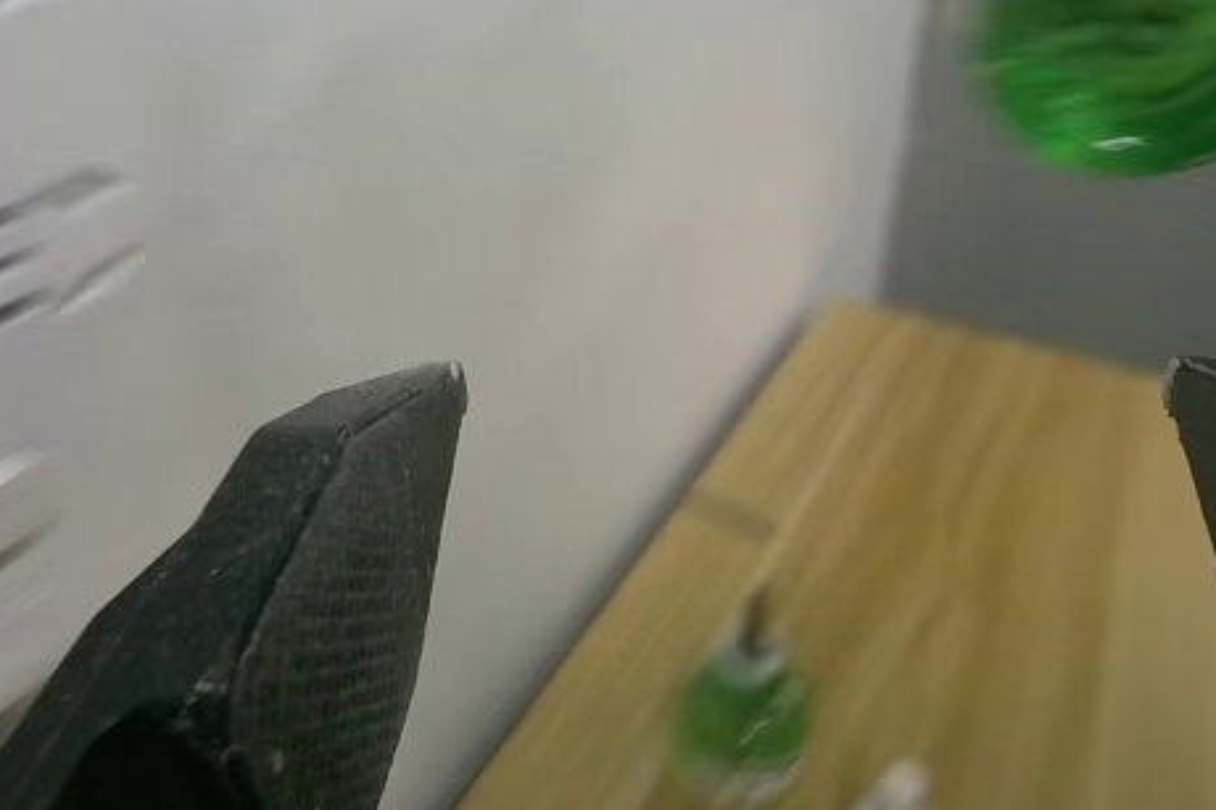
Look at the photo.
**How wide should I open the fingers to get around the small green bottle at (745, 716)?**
I'd say 4.0 cm.

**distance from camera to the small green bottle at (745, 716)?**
32.4 cm, roughly.

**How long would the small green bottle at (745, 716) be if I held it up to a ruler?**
It measures roughly 7.0 cm.

